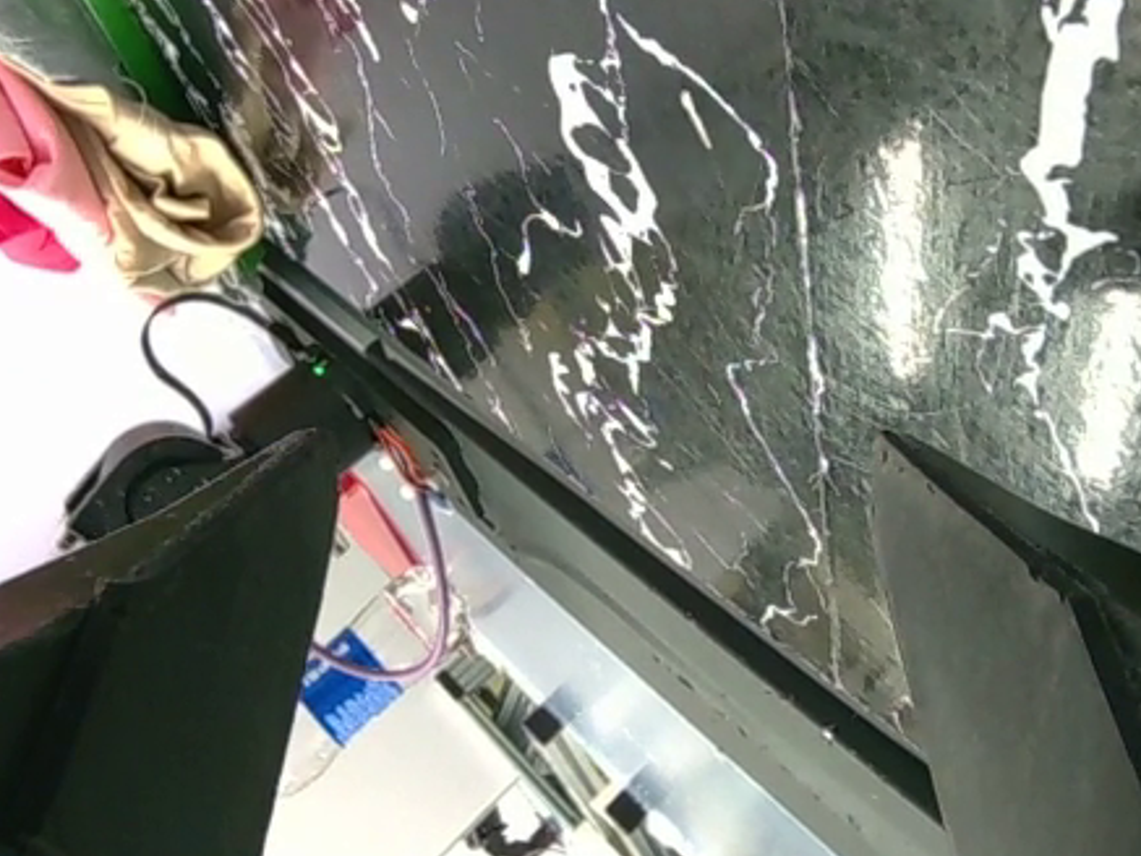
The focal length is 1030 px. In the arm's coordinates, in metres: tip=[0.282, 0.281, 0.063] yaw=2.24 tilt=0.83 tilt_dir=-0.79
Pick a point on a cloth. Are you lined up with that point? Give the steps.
Cloth: at (184, 207)
Where the gripper would land if lowered straight down: (835, 250)
Error right in the picture ≈ -0.308 m
Error up in the picture ≈ -0.218 m, ignoring height (the point only appears above the landing spot because of the viewpoint)
Picture right, in the arm's axes = (cos(yaw), sin(yaw)) = (cos(2.24), sin(2.24)) = (-0.620, 0.784)
Picture up, in the arm's axes = (-sin(yaw), cos(yaw)) = (-0.784, -0.620)
Move = error right * picture right + error up * picture up = -0.308 * (-0.620, 0.784) + (-0.218) * (-0.784, -0.620) = (0.362, -0.106) m
Goal = tip + move = (0.282, 0.281) + (0.362, -0.106) = (0.644, 0.175) m
Length of the move = sqrt(0.362^2 + (-0.106)^2) = 0.377 m
Lined up (within 0.02 m)? 0.377 >= 0.02, so no
